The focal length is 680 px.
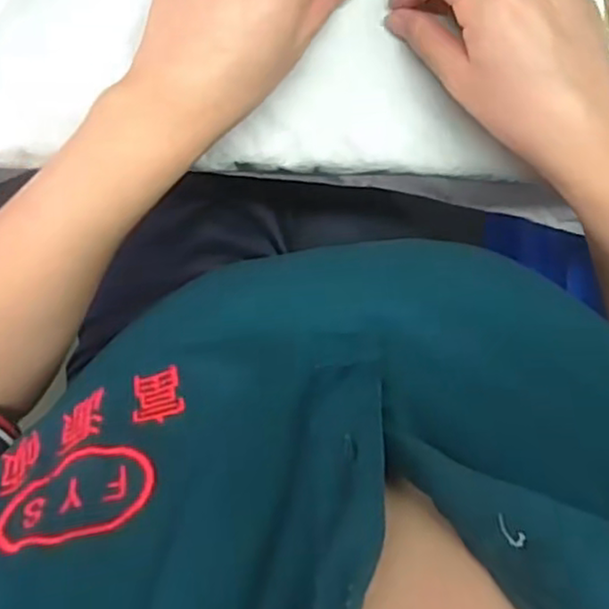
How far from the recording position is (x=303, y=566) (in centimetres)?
20.4

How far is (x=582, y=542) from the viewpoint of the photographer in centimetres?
18.3

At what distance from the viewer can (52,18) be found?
0.321 metres

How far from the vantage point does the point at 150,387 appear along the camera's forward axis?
24.5cm

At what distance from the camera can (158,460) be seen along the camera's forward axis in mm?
231

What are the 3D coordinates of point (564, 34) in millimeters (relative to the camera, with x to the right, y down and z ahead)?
(116, -121, 280)

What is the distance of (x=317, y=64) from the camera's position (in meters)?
0.339

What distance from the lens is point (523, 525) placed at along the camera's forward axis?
191mm

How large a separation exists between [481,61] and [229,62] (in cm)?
11.3

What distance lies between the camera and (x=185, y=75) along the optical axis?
0.282 meters

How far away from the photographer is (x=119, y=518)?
220 millimetres

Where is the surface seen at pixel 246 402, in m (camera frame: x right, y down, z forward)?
(-0.019, 0.029, 0.241)

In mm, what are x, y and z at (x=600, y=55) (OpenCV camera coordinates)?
(135, -114, 288)
